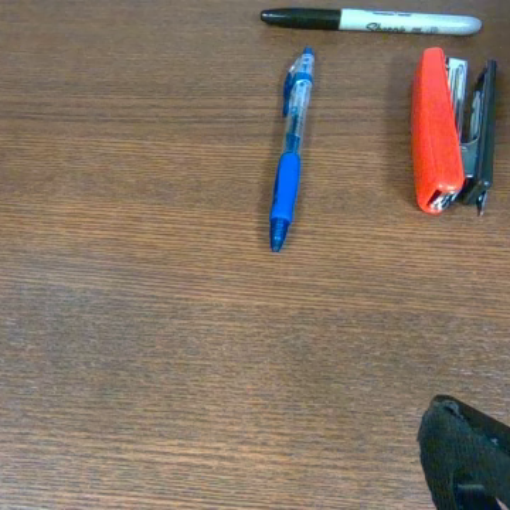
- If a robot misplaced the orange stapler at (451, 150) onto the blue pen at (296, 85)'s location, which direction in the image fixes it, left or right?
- Right
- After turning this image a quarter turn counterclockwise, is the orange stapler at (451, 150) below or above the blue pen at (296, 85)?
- Above
